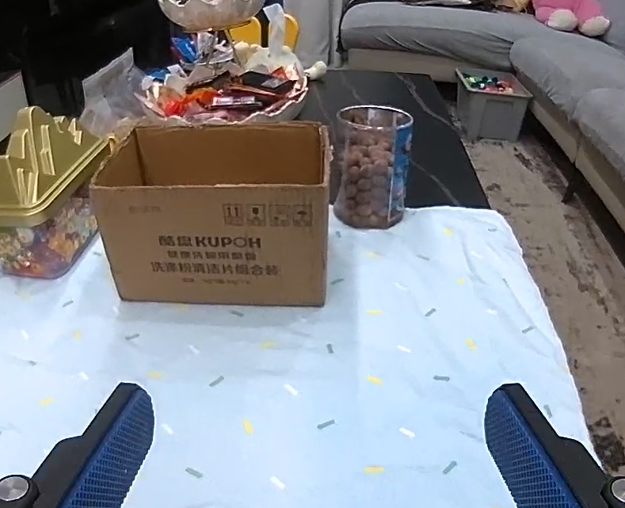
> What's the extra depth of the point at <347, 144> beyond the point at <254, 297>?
Around 8.0cm, I think.
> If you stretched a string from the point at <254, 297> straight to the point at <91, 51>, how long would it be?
202.0cm
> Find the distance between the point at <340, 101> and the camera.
Approximately 104.7cm.
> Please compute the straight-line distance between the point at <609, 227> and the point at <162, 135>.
roughly 136.7cm
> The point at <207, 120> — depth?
Roughly 72.1cm.
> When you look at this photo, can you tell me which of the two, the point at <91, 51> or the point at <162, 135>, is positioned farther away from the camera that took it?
The point at <91, 51> is deeper.
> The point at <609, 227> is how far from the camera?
I'd estimate 134.0cm.
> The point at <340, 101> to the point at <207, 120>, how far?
approx 41.6cm
